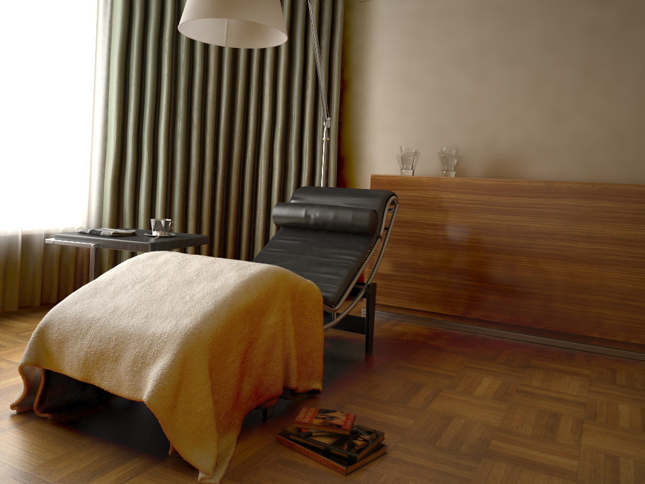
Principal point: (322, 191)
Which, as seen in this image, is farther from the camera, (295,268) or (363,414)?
(295,268)

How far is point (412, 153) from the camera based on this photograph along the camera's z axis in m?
3.52

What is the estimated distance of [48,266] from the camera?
10.6 feet

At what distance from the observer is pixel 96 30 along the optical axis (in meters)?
3.40

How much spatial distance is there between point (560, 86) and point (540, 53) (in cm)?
25

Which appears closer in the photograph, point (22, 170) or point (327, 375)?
point (327, 375)

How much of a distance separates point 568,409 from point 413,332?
44.1 inches

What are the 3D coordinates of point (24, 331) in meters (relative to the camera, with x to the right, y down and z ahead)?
(-1.49, 0.69, 2.78)

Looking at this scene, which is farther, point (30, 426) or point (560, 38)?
point (560, 38)

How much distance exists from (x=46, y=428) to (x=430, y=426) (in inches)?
49.0

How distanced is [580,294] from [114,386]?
2.40m

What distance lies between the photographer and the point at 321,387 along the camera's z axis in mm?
2117

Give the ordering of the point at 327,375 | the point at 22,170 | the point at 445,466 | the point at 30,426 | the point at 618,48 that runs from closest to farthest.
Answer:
the point at 445,466, the point at 30,426, the point at 327,375, the point at 22,170, the point at 618,48

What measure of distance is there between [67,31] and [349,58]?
1897mm

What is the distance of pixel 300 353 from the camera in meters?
2.07

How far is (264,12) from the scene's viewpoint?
7.08ft

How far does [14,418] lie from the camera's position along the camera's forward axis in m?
1.79

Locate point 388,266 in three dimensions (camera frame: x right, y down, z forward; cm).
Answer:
(41, 47, 346)

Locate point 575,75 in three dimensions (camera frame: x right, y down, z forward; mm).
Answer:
(1545, -712, 3399)

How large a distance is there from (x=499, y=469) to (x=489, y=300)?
163 cm

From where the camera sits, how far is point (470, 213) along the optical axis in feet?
10.6

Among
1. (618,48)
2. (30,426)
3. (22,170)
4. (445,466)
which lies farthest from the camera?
(618,48)

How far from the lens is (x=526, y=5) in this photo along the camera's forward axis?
3.54 m
